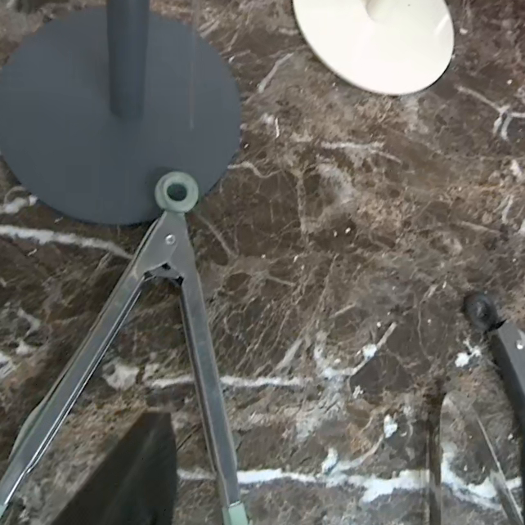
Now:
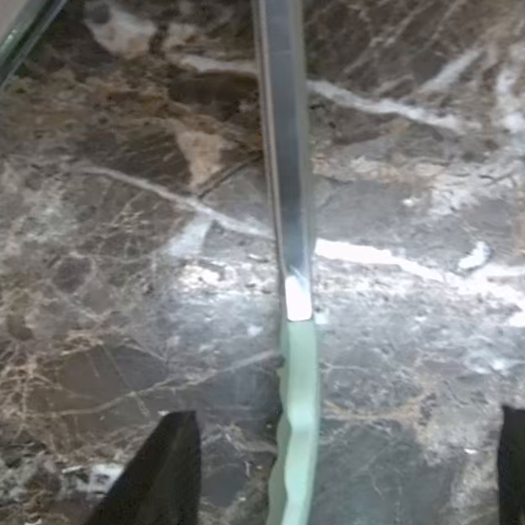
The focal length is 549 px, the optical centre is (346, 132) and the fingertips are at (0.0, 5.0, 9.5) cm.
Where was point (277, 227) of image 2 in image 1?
[215, 470]
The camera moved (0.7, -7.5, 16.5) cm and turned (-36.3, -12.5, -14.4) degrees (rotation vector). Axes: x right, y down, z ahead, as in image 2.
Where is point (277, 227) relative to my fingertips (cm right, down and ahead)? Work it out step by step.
Same point in image 1: (215, 470)
Lens distortion: small, but non-square pixels can throw off triangulation
Depth by eye ≈ 13.6 cm
Right of the camera ≈ -1.7 cm
Down from the camera ≈ 2.2 cm
From the fingertips = (right, down, depth) − fingertips = (-1.7, 2.2, 13.6) − (0.0, 5.0, 9.5) = (-1.7, -2.8, 4.1) cm
Would the fingertips close on that exact spot? no
